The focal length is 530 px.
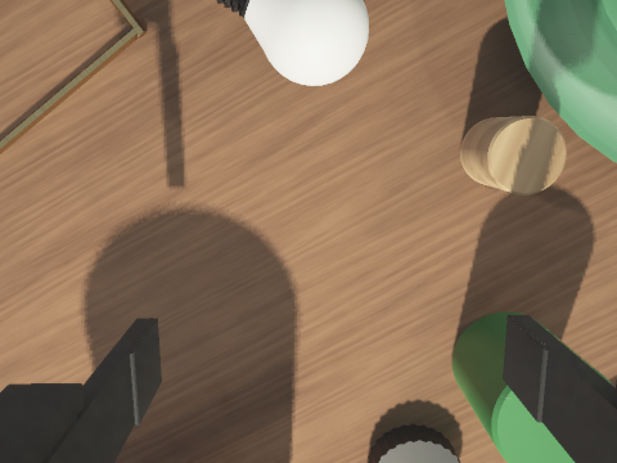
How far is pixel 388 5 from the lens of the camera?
0.614 feet

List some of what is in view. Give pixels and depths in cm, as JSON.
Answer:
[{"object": "cylinder", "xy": [514, 153], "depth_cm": 16.7}, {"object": "hex key", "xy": [76, 80], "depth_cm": 18.7}, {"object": "bulb", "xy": [307, 35], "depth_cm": 15.6}]

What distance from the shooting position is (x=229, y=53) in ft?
0.621

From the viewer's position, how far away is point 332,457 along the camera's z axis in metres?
0.221

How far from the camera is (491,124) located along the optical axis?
0.586ft

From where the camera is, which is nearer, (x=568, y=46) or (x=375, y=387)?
(x=568, y=46)

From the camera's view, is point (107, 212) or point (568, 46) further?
point (107, 212)

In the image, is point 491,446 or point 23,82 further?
point 491,446

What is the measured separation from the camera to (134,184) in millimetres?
198

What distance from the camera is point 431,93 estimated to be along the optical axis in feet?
0.634

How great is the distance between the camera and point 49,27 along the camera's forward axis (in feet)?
0.612

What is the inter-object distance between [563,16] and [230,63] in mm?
114

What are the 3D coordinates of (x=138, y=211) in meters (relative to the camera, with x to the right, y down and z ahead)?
(-0.065, -0.008, 0.200)

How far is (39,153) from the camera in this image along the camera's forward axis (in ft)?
0.640

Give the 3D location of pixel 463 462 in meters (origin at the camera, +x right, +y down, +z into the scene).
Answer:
(0.064, 0.096, 0.222)

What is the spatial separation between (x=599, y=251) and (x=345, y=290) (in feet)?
0.322

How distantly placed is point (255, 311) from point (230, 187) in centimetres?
5.0

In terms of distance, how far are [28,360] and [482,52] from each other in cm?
21.1
